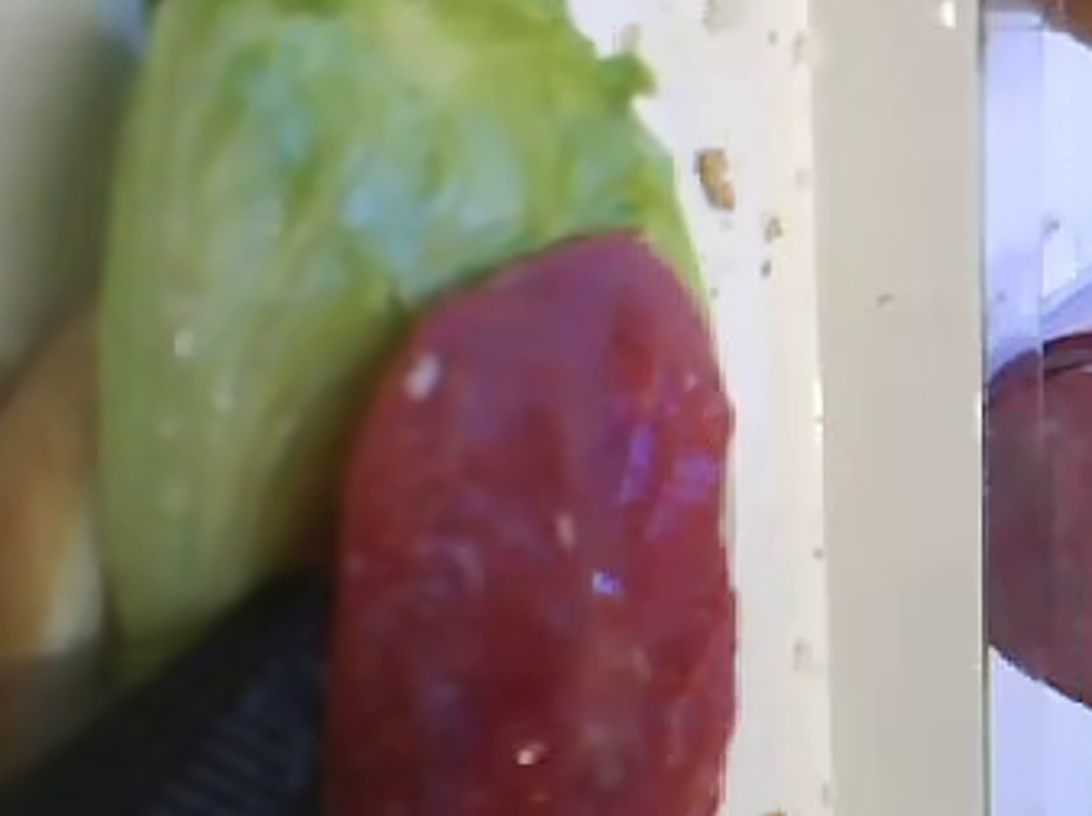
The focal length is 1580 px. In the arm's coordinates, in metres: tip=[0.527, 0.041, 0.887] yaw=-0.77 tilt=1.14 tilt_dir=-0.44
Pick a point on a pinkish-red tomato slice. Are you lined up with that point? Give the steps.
Pinkish-red tomato slice: pixel (542, 688)
Spot straight below the gripper: (595, 662)
Gap right in the image ~ -0.006 m
Gap up in the image ~ -0.001 m
Image right, in the arm's axes = (cos(yaw), sin(yaw)) = (cos(-0.77), sin(-0.77)) = (0.718, -0.696)
Image up, in the arm's axes = (-sin(yaw), cos(yaw)) = (0.696, 0.718)
Move = gap right * image right + gap up * image up = -0.006 * (0.718, -0.696) + (-0.001) * (0.696, 0.718) = (-0.005, 0.003) m
Goal = tip + move = (0.527, 0.041) + (-0.005, 0.003) = (0.522, 0.044) m
Distance to move = sqrt((-0.005)**2 + 0.003**2) = 0.006 m
Lined up (within 0.02 m)? 0.006 < 0.02, so yes
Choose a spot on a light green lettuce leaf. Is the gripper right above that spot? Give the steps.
Light green lettuce leaf: pixel (335, 234)
Spot straight below the gripper: (595, 662)
Gap right in the image ~ -0.018 m
Gap up in the image ~ 0.034 m
Image right, in the arm's axes = (cos(yaw), sin(yaw)) = (cos(-0.77), sin(-0.77)) = (0.718, -0.696)
Image up, in the arm's axes = (-sin(yaw), cos(yaw)) = (0.696, 0.718)
Move = gap right * image right + gap up * image up = -0.018 * (0.718, -0.696) + 0.034 * (0.696, 0.718) = (0.011, 0.037) m
Goal = tip + move = (0.527, 0.041) + (0.011, 0.037) = (0.538, 0.078) m
Distance to move = sqrt(0.011**2 + 0.037**2) = 0.039 m
Lined up (within 0.02 m)? 0.039 >= 0.02, so no
